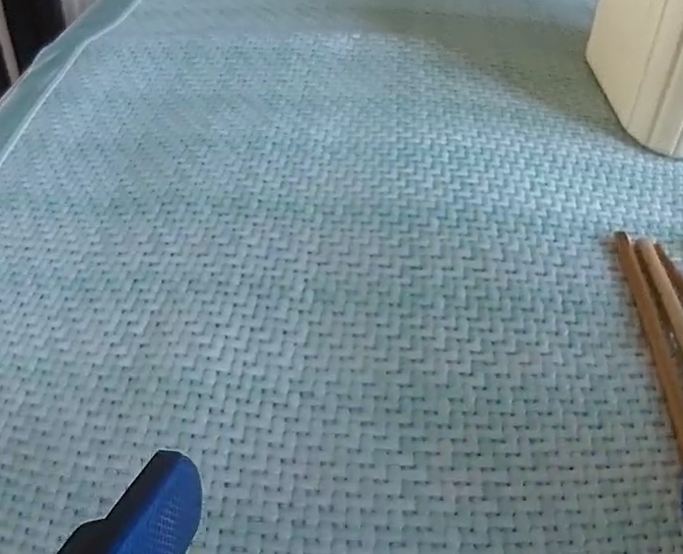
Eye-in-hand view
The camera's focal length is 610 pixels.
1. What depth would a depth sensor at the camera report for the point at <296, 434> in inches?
approximately 7.0 inches
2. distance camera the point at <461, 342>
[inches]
approximately 7.9 inches
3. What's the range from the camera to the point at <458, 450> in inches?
approximately 6.8 inches
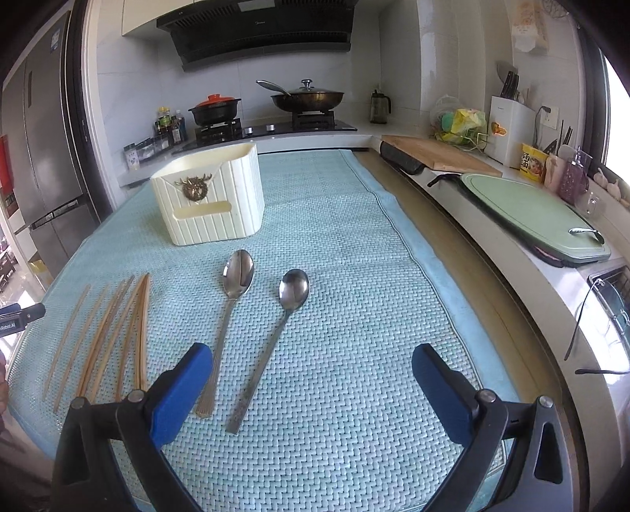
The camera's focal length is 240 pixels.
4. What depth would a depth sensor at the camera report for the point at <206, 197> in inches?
approximately 12.2 inches
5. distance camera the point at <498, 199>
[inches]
approximately 11.2 inches
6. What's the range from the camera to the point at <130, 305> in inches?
approximately 10.2 inches
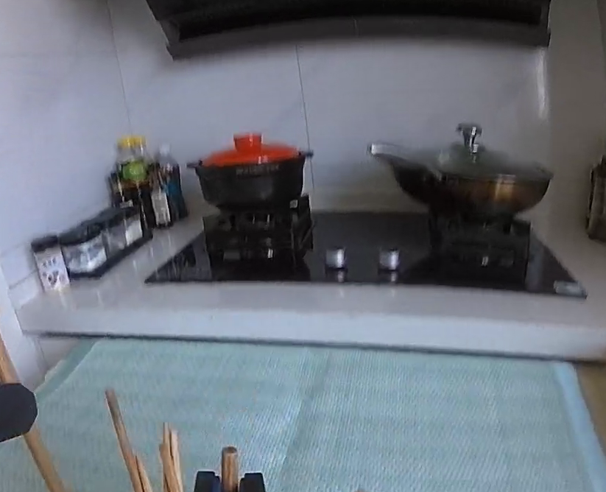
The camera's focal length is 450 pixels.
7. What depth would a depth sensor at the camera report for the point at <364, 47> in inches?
approximately 40.1 inches
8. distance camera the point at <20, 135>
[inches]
approximately 30.0 inches
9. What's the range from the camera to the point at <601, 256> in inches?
approximately 31.5 inches
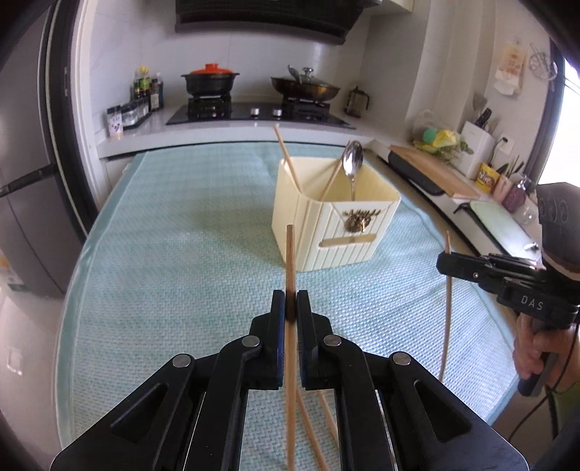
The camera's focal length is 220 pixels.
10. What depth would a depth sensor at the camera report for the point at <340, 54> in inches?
approximately 37.2 inches
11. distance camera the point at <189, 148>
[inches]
approximately 23.8 inches
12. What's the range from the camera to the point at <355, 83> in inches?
approximately 42.9 inches
